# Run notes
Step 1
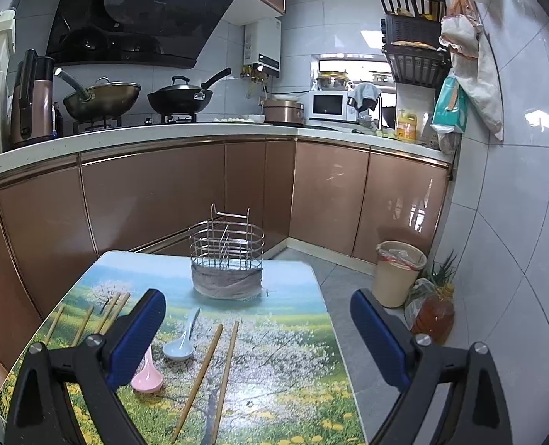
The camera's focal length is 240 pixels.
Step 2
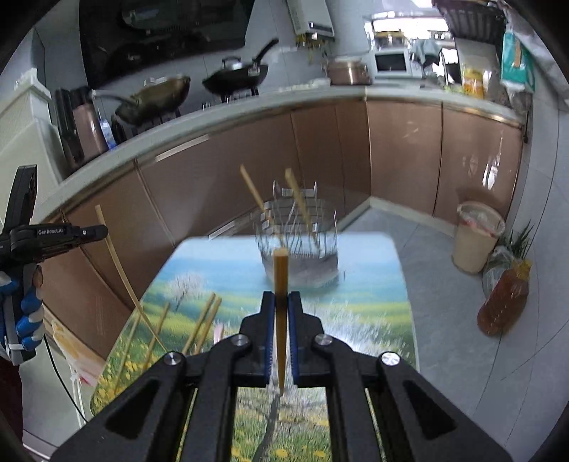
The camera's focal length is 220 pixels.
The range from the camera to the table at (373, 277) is 39.3 centimetres.
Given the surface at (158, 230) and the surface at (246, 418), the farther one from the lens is the surface at (158, 230).
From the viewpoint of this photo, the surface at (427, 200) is 101.9 centimetres away.
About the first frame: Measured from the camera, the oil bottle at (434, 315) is 68.6 centimetres away.
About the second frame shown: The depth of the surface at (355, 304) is 35.5 centimetres.
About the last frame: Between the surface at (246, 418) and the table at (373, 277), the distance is 33.2 centimetres.
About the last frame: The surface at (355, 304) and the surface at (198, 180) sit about 53.0 centimetres from each other.
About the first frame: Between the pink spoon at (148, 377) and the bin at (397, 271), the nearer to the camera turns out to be the pink spoon.
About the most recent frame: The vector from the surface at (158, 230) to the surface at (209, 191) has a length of 19.9 centimetres.
